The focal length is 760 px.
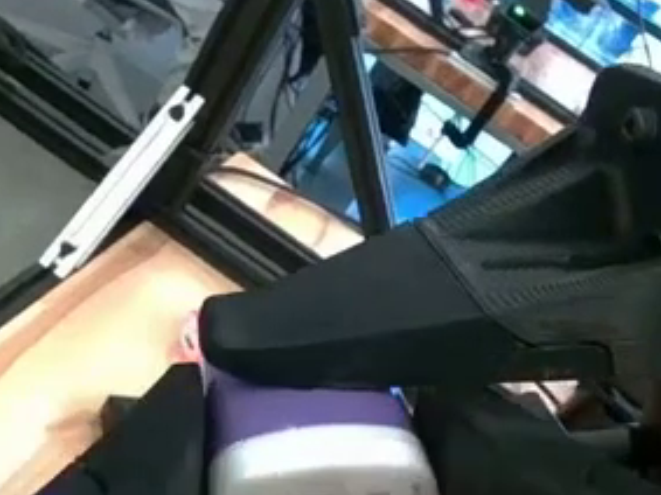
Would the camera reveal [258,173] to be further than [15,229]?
No

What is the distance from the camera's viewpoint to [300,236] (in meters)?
0.654

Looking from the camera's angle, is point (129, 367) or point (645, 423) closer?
point (645, 423)

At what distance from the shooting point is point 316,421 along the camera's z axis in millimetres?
90

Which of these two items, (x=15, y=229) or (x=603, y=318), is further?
(x=15, y=229)

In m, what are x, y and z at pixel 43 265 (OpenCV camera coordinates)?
(-0.179, 0.011, 0.460)

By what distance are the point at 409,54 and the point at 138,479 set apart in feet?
4.731

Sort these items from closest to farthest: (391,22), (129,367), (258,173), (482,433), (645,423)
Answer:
(482,433), (645,423), (129,367), (258,173), (391,22)

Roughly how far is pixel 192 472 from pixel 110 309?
40.4 cm

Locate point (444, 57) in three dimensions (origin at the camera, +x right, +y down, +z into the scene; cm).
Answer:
(20.5, -34.9, 144.3)

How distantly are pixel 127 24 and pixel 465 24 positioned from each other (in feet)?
2.972

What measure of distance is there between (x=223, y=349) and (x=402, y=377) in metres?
0.023

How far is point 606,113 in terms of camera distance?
127mm

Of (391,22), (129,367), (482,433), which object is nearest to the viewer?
(482,433)

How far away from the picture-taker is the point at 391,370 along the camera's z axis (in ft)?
0.320

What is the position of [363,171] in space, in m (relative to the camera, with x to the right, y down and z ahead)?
(0.019, -0.048, 0.499)

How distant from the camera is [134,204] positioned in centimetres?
54.7

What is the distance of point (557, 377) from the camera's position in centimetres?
10.0

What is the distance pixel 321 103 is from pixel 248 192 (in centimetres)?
104.8

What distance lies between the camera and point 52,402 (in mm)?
386

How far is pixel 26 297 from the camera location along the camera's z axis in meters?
0.434

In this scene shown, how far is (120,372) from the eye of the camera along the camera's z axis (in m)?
0.429

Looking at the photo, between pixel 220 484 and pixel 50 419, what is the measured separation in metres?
0.326
